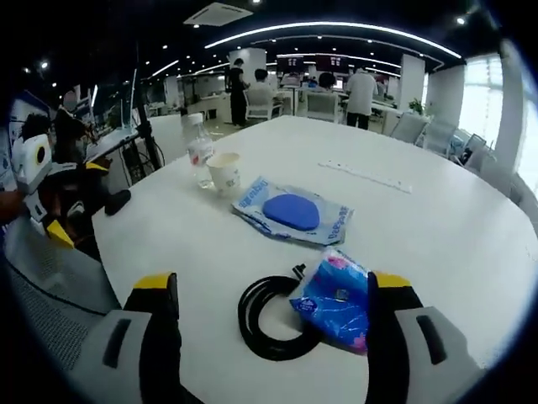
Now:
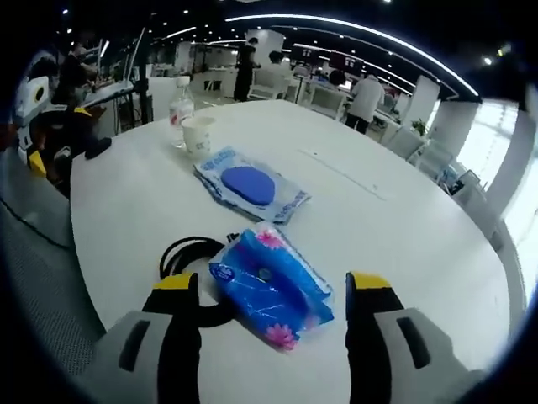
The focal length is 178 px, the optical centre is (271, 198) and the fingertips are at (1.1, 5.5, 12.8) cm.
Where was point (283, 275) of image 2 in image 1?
[356, 289]
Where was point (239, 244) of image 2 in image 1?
[317, 275]
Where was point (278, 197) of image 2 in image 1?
[323, 218]
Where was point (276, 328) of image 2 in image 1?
[361, 337]
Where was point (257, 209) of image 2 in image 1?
[309, 235]
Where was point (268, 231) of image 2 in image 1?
[331, 255]
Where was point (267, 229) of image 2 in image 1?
[330, 253]
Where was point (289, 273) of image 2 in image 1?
[360, 286]
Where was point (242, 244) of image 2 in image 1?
[320, 275]
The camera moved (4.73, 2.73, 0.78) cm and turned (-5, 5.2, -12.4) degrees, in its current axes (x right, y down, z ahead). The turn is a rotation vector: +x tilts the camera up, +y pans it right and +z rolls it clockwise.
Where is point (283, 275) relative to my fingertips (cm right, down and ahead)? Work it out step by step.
In image 1: (356, 289)
Lens distortion: too large to triangulate
Depth ≈ 17.1 cm
Right of the camera ≈ 1.2 cm
Down from the camera ≈ 7.9 cm
Offset = (right, down, depth) - fingertips = (1.2, 7.9, 17.1) - (1.1, 5.5, 12.8) = (0.1, 2.4, 4.3) cm
Between the fingers? no
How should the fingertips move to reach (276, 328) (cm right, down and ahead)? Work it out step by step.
In image 1: (361, 337)
Lens distortion: too large to triangulate
Depth ≈ 14.4 cm
Right of the camera ≈ 0.4 cm
Down from the camera ≈ 13.1 cm
Offset = (right, down, depth) - fingertips = (0.4, 13.1, 14.4) - (1.1, 5.5, 12.8) = (-0.7, 7.6, 1.6) cm
Between the fingers? no
